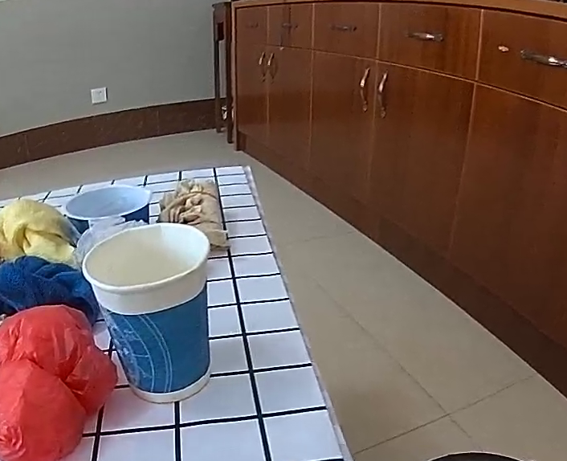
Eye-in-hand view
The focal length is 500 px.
Could you work out the distance between the spot at pixel (x=71, y=377) and the spot at pixel (x=321, y=162), in m? Tell me briefly.
Answer: My estimate is 1.53 metres.
Which is at a greater distance from the camera, the spot at pixel (x=50, y=18) or the spot at pixel (x=124, y=404)? Tell me briefly.
Answer: Looks like the spot at pixel (x=50, y=18).
What's the distance from my viewpoint to the spot at pixel (x=71, y=377), in m? Tell me briefly.
Answer: I'd say 0.24 metres.
How far into the scene is the spot at pixel (x=295, y=45), counting from the camera, in m? Tell me briefly.
Answer: Its depth is about 1.72 metres.
Which one is less deep in the scene, the spot at pixel (x=46, y=3) or the spot at pixel (x=243, y=397)? Tell me briefly.
Answer: That's the spot at pixel (x=243, y=397).
Does the spot at pixel (x=321, y=162) fall at a range of less than 0.7 metres from the camera? Answer yes or no.
Answer: No.
Tell me how far it is between the spot at pixel (x=243, y=397) and the spot at pixel (x=124, y=404). Answer in m. Tell me briefly.
Answer: Best guess: 0.07 metres.
